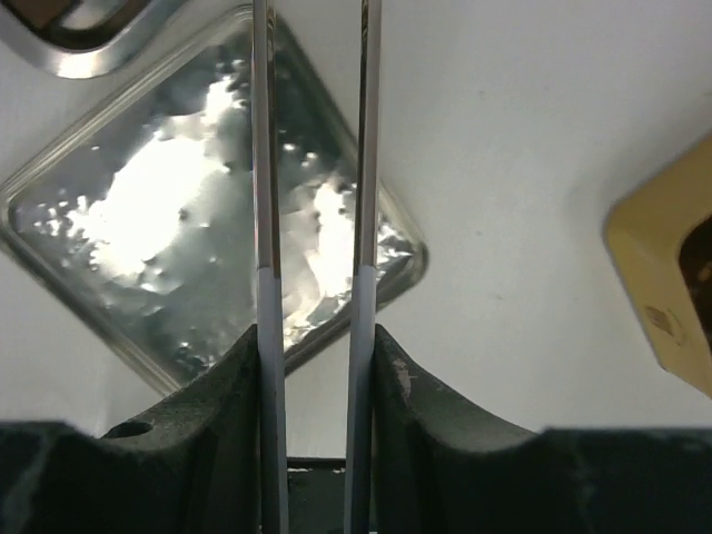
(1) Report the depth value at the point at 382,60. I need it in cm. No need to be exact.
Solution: 26 cm
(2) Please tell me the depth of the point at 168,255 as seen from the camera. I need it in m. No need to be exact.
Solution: 0.26 m
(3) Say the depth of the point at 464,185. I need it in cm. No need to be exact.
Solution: 30 cm
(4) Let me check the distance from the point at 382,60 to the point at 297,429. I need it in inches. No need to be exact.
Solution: 10 in
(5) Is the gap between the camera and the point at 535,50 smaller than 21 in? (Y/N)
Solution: Y
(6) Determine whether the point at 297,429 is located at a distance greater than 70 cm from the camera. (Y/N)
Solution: N
